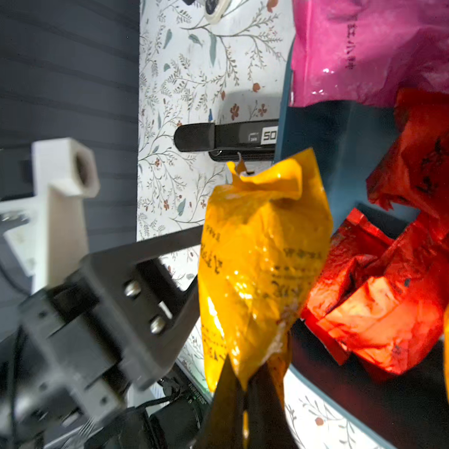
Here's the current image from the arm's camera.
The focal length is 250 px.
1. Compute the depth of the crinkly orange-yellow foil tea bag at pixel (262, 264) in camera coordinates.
7.1 cm.
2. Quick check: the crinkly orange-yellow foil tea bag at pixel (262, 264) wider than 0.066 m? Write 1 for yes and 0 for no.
0
